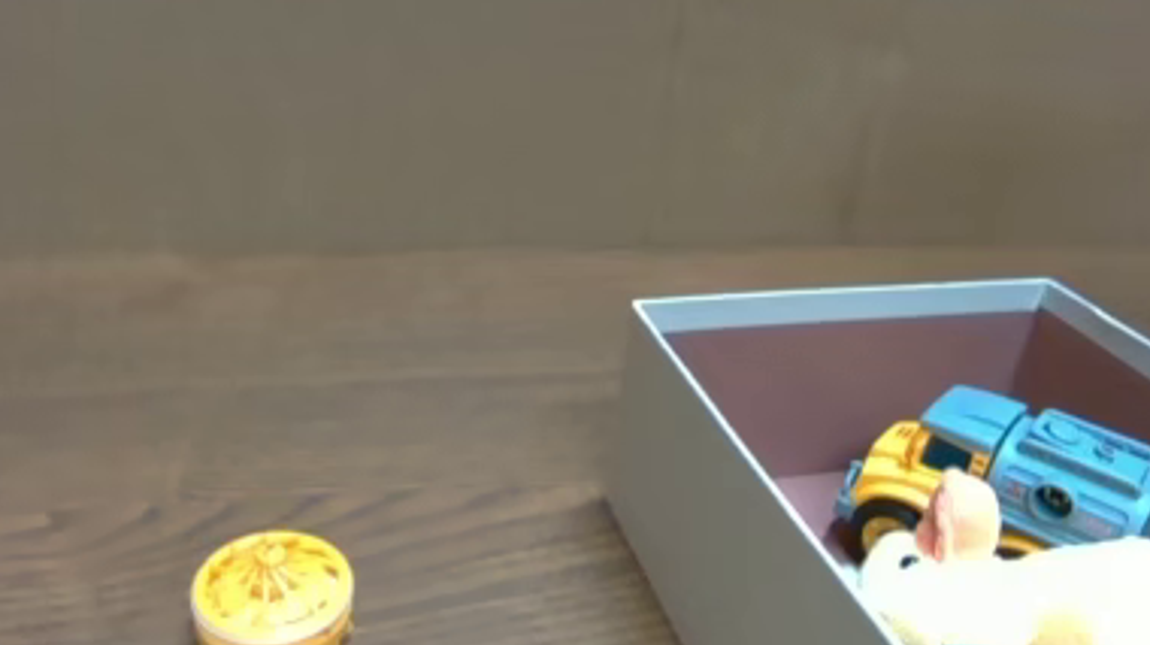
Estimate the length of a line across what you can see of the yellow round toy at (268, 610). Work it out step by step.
Actual size ≈ 4.9 cm
Endpoints: (192, 610), (349, 610)
Size in pixels = 349 − 192 = 157 px
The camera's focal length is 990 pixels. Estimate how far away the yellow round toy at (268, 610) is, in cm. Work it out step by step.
Depth = focal length × actual size ÷ size in pixels = 990 × 4.9 ÷ 157 = 30.9 cm
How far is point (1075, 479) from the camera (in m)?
0.331
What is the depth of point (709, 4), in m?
0.579
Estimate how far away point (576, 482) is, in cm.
41.9
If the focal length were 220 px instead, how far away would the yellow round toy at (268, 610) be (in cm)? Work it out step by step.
Depth = focal length × actual size ÷ size in pixels = 220 × 4.9 ÷ 157 = 6.9 cm
